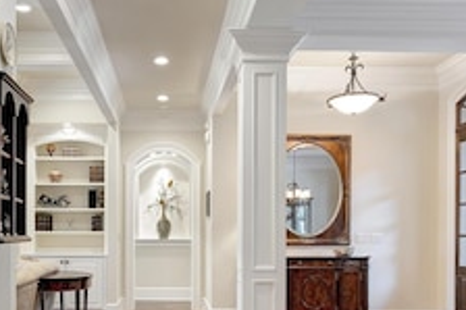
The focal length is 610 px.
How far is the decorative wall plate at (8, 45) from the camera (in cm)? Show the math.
Edges: (8, 22), (8, 66)
Actual size ≈ 18.1 cm
Size in the image = 66 - 22 = 44 px
Depth = focal length * actual size / size in the image = 610 * 18.1 / 44 = 250.9 cm
